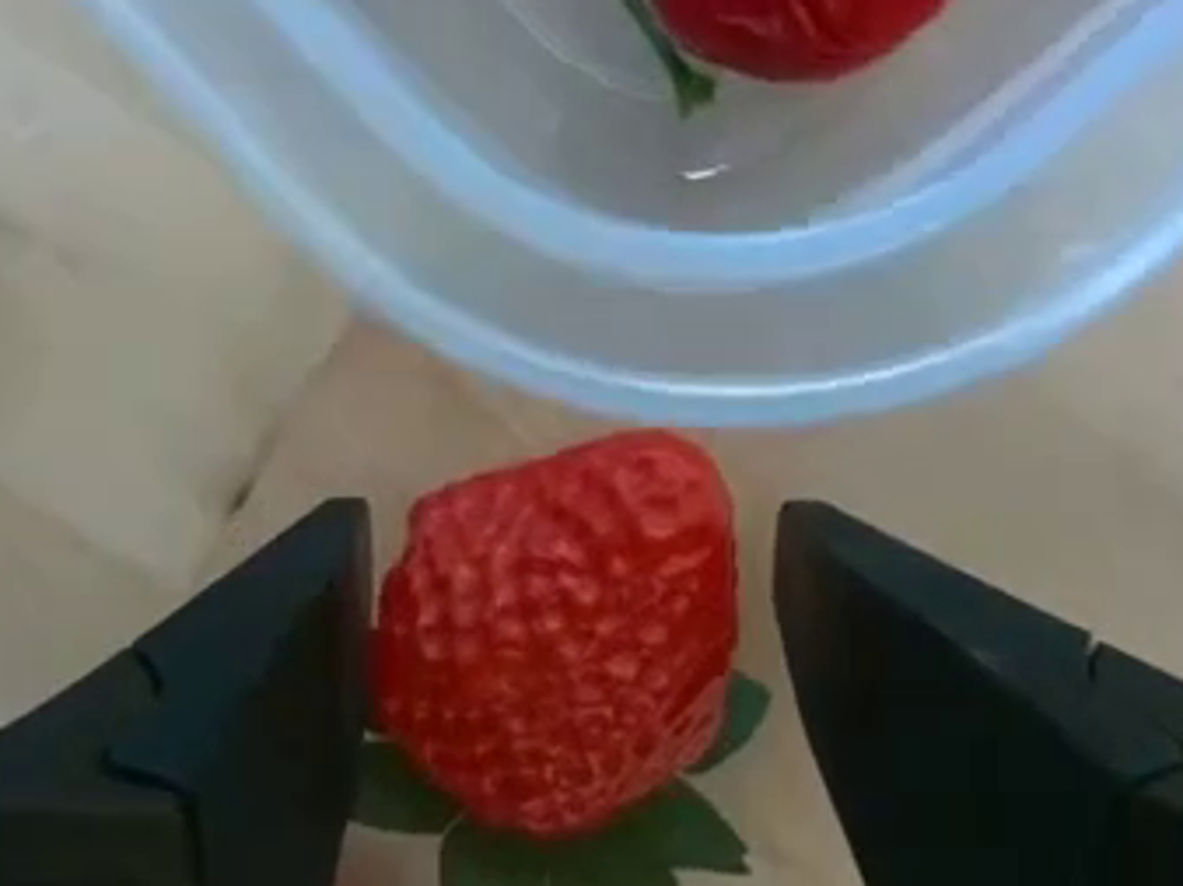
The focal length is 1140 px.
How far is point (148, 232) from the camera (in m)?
0.124
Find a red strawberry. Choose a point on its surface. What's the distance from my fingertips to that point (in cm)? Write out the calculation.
Where the fingertips would meet: at (605, 551), depth ≈ 10.9 cm
Red strawberry: at (558, 614), depth ≈ 9.2 cm
Ahead = object depth - fingertip depth = 9.2 - 10.9 = -1.7 cm
Right of the fingertips ≈ -0.5 cm
Down from the fingertips ≈ 0.2 cm
Straight-line distance = √(ahead² + right² + down²) = √((-1.7)² + (-0.5)² + 0.2²) = 1.8 cm
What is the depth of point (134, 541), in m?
0.123
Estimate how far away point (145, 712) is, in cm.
6.6
